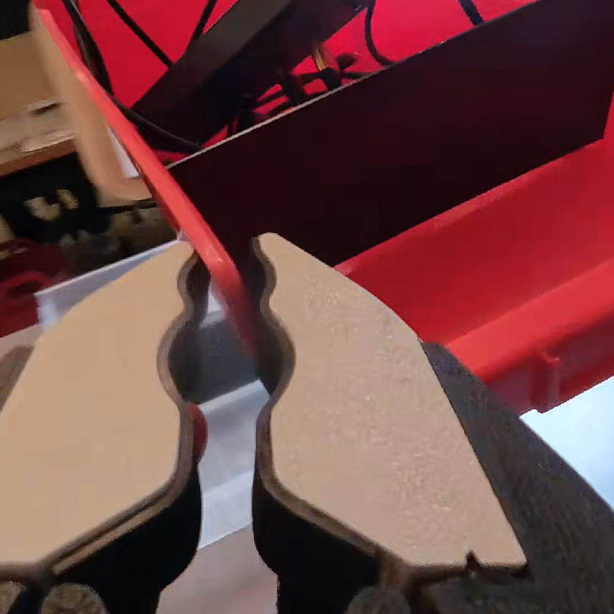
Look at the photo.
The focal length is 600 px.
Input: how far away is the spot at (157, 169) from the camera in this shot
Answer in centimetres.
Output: approximately 15.3 centimetres
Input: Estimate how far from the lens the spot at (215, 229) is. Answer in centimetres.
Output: approximately 20.3 centimetres
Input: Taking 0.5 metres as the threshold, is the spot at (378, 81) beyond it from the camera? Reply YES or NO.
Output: NO
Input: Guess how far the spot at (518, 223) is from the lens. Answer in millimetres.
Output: approximately 247 millimetres
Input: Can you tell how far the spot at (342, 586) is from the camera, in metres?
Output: approximately 0.071 metres
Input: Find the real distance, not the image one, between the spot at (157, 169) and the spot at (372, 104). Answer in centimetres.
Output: approximately 8.6 centimetres
